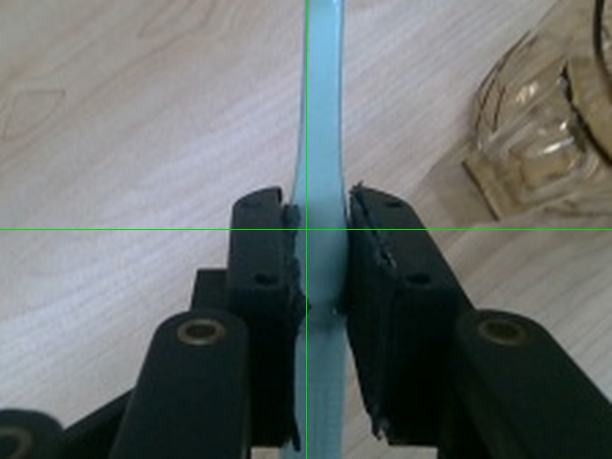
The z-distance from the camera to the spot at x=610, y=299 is 251mm.
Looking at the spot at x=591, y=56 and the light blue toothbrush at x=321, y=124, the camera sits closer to the light blue toothbrush at x=321, y=124.
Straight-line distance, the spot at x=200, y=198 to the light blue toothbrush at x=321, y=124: 138mm.
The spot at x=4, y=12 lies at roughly 235mm from the camera.
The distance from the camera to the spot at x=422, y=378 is 82mm.
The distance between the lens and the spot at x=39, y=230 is 230mm.
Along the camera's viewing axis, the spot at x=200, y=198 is 237mm out.
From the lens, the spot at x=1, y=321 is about 225mm away.
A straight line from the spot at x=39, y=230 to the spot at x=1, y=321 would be 38mm long.
